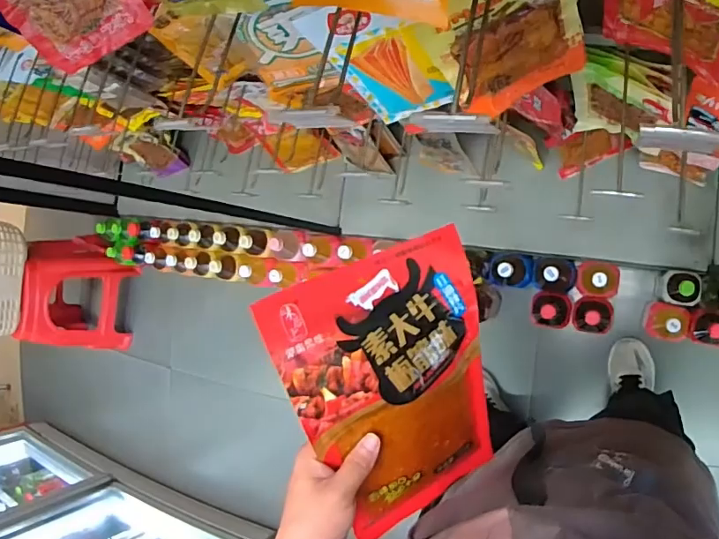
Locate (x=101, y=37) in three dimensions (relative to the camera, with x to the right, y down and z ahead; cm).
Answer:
(-33.5, -27.1, 56.6)

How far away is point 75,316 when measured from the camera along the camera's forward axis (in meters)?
2.087

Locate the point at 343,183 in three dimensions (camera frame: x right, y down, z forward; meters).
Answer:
(-0.045, -0.215, 1.364)

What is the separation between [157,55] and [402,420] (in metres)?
0.803

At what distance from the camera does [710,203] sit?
1.023 metres

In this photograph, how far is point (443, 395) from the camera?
1.505 ft

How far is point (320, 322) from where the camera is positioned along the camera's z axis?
0.408m

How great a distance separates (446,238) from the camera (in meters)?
0.430

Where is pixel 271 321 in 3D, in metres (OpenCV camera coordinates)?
(-0.065, 0.037, 0.393)

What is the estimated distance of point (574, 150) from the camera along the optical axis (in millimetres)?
1082

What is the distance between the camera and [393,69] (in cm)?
60.7

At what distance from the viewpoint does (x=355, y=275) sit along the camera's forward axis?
410mm

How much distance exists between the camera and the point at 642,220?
3.598ft
